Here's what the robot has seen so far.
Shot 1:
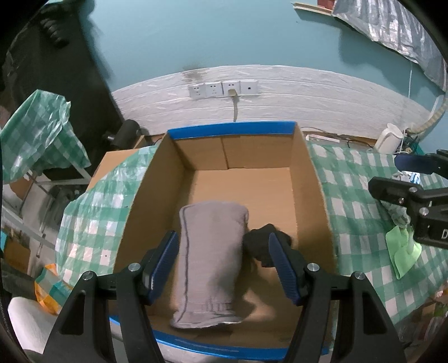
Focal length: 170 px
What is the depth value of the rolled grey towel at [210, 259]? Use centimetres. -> 20.5cm.
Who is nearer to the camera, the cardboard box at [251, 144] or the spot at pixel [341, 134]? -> The cardboard box at [251, 144].
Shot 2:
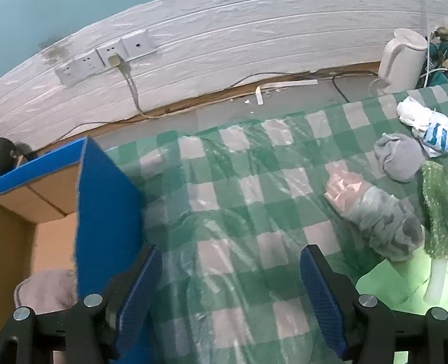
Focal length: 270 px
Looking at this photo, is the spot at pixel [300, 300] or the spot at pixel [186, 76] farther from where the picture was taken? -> The spot at pixel [186, 76].
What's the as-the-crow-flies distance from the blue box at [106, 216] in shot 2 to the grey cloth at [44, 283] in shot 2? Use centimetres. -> 14.9cm.
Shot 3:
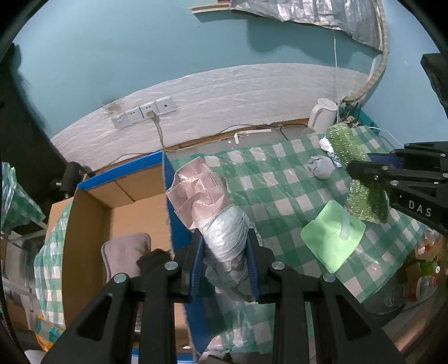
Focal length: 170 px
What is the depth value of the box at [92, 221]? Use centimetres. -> 29.8cm.
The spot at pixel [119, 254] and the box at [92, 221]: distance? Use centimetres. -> 11.5cm.
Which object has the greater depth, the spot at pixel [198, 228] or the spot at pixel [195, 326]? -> The spot at pixel [195, 326].
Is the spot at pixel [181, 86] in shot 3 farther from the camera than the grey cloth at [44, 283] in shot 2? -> Yes.
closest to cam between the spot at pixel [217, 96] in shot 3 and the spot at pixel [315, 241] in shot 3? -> The spot at pixel [315, 241] in shot 3.
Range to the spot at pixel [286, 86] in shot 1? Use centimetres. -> 67.7cm.
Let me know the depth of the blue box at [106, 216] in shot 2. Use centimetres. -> 21.4cm.
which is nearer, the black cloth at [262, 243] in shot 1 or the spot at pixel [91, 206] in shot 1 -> The black cloth at [262, 243] in shot 1.
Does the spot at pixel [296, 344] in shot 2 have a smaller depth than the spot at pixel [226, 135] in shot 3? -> Yes.
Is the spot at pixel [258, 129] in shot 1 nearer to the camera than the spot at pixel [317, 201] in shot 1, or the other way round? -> The spot at pixel [317, 201] in shot 1.
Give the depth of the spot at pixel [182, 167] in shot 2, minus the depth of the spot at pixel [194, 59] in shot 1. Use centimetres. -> -32.1cm.
